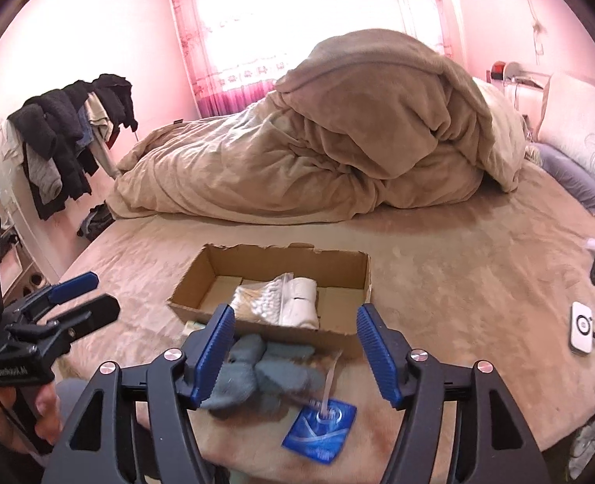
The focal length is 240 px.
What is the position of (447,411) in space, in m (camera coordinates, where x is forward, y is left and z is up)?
(0.176, -0.166, -0.184)

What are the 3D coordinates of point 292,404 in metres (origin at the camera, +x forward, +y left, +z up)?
(0.230, 0.005, -0.185)

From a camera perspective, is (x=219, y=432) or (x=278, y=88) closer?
(x=219, y=432)

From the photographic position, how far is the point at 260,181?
48.0 centimetres

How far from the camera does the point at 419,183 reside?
1.490 ft

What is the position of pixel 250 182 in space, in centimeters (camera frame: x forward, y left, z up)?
(48.5, 9.8, 12.4)

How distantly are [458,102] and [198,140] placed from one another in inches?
28.93

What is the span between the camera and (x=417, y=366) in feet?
0.23

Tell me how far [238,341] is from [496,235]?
505 mm

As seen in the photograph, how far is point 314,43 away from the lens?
6.340ft

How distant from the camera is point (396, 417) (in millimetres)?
190

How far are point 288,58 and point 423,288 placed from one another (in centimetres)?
275.3

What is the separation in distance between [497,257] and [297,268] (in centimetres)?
36.5

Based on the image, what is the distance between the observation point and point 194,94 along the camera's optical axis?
2501 mm

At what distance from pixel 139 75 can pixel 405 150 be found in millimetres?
2705

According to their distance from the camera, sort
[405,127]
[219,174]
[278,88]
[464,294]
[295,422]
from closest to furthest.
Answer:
[295,422] < [464,294] < [405,127] < [278,88] < [219,174]

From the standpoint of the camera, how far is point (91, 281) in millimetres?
171

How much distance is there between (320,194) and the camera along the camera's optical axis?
48.9 centimetres

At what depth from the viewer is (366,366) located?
24.8cm

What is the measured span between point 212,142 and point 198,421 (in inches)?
24.41

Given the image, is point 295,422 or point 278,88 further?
point 278,88

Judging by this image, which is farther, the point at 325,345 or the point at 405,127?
the point at 405,127

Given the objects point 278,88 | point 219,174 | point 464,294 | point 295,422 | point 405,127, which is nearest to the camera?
point 295,422
